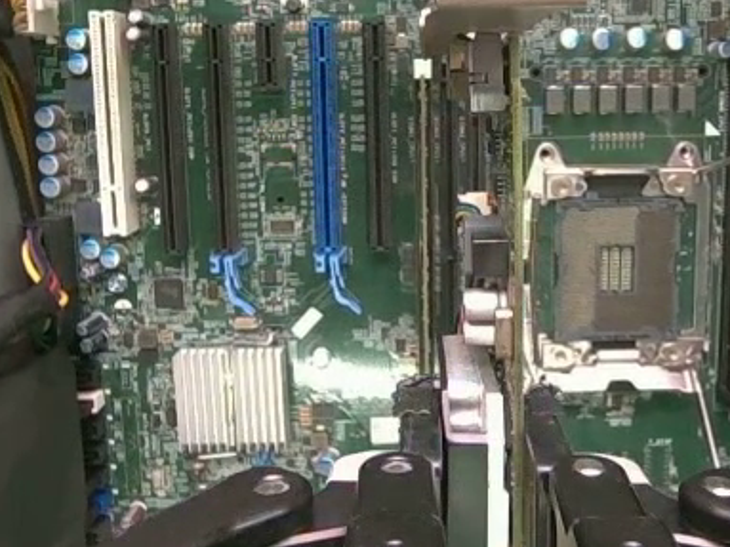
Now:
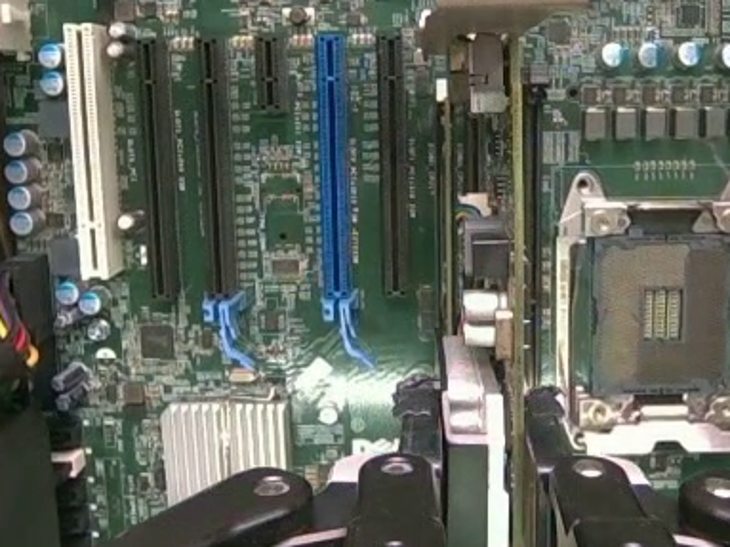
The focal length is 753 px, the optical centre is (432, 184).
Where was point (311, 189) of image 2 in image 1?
[305, 157]
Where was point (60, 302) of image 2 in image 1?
[83, 257]
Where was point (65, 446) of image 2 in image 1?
[88, 386]
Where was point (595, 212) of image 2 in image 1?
[555, 177]
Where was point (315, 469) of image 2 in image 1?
[308, 407]
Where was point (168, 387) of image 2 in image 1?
[178, 334]
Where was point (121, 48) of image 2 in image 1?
[138, 33]
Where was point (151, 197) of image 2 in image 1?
[164, 164]
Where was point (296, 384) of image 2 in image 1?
[292, 330]
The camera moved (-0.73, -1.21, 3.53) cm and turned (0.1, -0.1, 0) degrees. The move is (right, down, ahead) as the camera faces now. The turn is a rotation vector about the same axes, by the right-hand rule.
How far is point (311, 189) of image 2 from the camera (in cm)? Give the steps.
In image 1: (305, 157)
Lens distortion: small
Corrected for the turn = (305, 157) rotated by (-0.1, 0.1, 0) degrees = (306, 158)
Shift in y = 158 - 189 = -31 px
Pixels from centre = 158 - 184 = -26 px
Depth = (focal length * move down - pixels from centre * move ahead) / shift = (753 * (-1.21) - (-26) * 3.53) / (-31) = (-911.13 - (-91.78)) / (-31) = -819.35 / (-31) = 26.4 cm
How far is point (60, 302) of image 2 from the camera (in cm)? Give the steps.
In image 1: (83, 257)
Lens distortion: small
Corrected for the turn = (83, 257) rotated by (-0.1, 0.1, 0) degrees = (85, 258)
Shift in y = 258 - 302 = -44 px
Pixels from centre = 258 - 184 = 74 px
Depth = (focal length * move down - pixels from centre * move ahead) / shift = (753 * (-1.21) - 74 * 3.53) / (-44) = (-911.13 - 261.22) / (-44) = -1172.35 / (-44) = 26.6 cm
